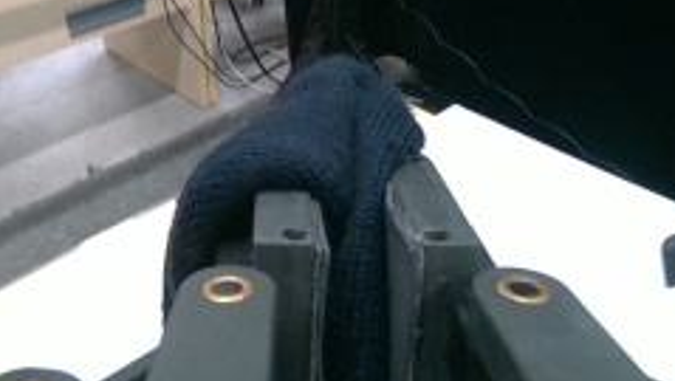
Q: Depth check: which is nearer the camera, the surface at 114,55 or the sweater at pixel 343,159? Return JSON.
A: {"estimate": "sweater at pixel 343,159"}
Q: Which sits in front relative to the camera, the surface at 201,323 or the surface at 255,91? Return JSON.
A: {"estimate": "surface at 201,323"}
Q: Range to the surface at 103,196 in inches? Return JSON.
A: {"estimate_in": 59}
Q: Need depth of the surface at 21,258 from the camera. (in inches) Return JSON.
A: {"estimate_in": 52}
